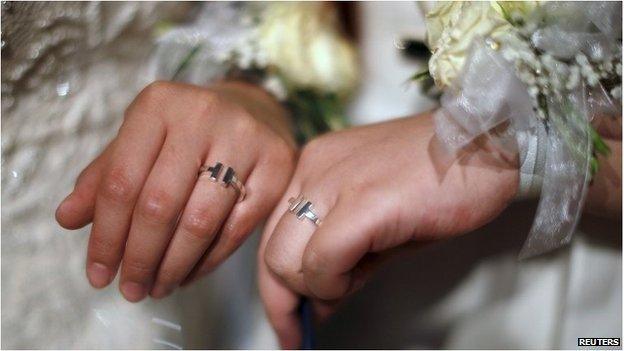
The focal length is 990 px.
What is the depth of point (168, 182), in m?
0.40
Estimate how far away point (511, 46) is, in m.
0.38
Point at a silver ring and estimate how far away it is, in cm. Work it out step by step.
Pixel: (225, 178)
Endpoints: (204, 165), (246, 193)
Span in pixels = sqrt((246 - 204)^2 + (193 - 165)^2) = 50 px
True span: about 2.1 cm
Depth = focal length * true span / span in pixels = 990 * 2.1 / 50 = 41.6 cm
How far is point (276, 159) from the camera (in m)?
0.44
